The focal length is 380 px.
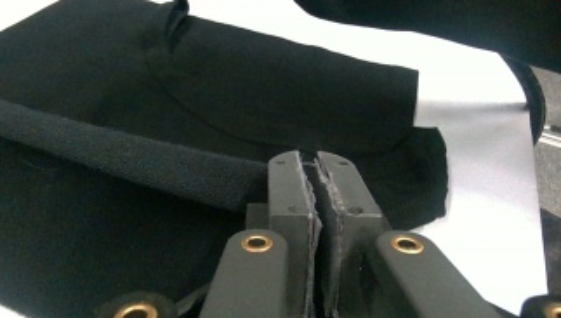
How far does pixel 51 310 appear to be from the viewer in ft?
0.538

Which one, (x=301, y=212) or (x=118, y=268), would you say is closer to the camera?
(x=301, y=212)

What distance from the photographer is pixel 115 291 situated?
168 millimetres

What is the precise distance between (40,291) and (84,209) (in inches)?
1.66

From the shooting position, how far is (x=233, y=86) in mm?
277

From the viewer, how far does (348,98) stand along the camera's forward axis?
0.272 m

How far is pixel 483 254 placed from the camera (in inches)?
8.08

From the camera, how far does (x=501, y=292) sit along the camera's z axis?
0.191 metres

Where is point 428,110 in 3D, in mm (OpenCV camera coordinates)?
(108, -36, 279)

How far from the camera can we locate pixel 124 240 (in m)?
0.183

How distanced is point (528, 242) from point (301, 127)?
147 mm

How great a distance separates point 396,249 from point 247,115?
0.636ft

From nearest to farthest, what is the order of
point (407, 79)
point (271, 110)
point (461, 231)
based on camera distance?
point (461, 231), point (271, 110), point (407, 79)

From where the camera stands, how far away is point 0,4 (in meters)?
0.335

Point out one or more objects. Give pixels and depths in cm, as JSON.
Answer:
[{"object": "black garment", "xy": [191, 115], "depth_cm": 25.4}]

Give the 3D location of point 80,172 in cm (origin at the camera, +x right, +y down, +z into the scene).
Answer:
(-11.0, 0.8, 20.4)

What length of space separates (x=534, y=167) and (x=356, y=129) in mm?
120

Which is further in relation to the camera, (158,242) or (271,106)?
(271,106)
